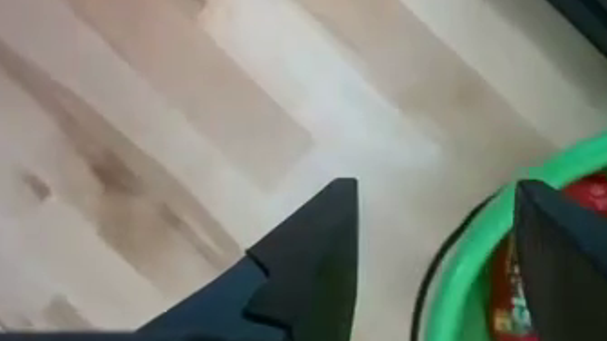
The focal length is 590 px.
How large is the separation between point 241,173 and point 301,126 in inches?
1.74

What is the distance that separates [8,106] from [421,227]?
0.825 ft

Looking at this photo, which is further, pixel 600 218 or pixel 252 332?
pixel 600 218

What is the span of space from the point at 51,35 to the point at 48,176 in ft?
0.272

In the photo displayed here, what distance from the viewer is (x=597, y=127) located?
0.958 feet

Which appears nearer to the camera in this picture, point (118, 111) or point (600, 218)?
point (600, 218)

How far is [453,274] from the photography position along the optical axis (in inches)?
7.42

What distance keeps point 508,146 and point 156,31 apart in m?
0.206

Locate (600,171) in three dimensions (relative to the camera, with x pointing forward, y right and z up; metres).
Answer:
(0.259, 0.139, -0.001)

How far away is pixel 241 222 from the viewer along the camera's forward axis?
1.149 ft

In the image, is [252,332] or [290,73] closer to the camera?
[252,332]

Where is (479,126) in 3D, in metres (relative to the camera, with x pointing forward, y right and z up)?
(0.308, 0.095, 0.024)

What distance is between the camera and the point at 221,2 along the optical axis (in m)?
0.331

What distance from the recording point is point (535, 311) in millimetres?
94

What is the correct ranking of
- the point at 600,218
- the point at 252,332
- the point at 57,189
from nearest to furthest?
1. the point at 252,332
2. the point at 600,218
3. the point at 57,189

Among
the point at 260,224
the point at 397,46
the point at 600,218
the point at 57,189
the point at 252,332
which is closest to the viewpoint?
the point at 252,332

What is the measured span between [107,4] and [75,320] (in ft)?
0.618

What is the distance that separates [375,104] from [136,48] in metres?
0.140

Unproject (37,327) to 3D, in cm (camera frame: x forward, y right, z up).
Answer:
(39.3, -15.7, -9.3)

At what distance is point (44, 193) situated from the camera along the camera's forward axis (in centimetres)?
37.7

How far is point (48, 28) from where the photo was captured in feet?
1.175

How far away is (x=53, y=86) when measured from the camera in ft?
1.193

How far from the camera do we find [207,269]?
0.360 m
